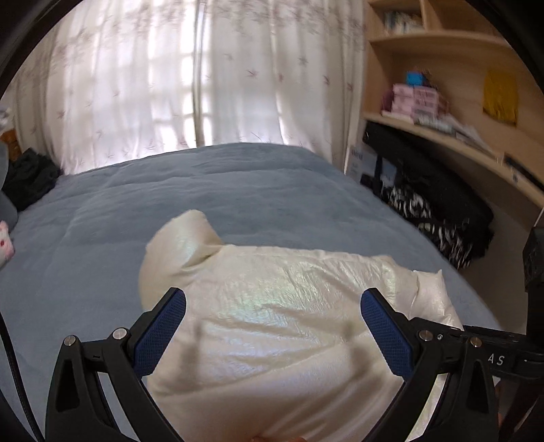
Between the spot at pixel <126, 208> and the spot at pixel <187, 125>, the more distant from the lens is the spot at pixel <187, 125>.
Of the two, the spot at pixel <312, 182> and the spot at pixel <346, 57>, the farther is the spot at pixel <346, 57>.
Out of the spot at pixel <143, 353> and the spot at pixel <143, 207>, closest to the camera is the spot at pixel <143, 353>.
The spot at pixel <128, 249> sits 15 inches from the camera.
